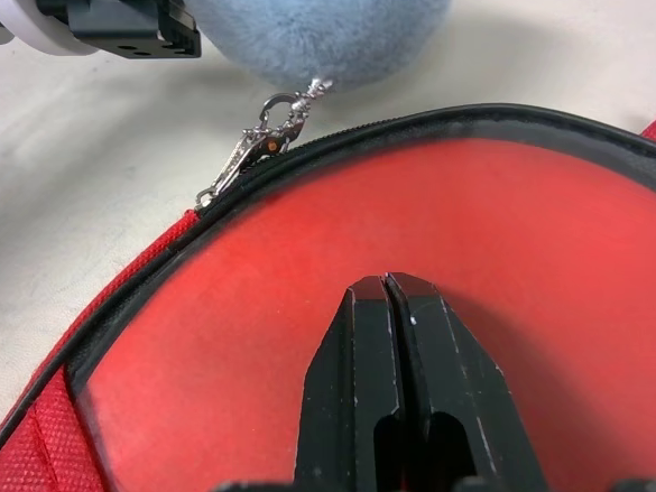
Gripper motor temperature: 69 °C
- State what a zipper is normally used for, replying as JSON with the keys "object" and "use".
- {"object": "zipper", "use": "opening and closing a bag, case or garment"}
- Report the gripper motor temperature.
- 69 °C
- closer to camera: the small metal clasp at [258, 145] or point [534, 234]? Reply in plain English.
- That's point [534, 234].
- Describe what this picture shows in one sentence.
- A dark gripper points at a rounded red item with black edging and a zipper, which has a metal clasp and a fluffy ball beside it on a pale surface.
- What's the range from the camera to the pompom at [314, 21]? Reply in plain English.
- Looks like 11.6 centimetres.
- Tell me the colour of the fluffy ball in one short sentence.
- The fluffy ball is greyish blue.
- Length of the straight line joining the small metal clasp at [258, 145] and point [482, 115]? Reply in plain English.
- About 6.6 centimetres apart.
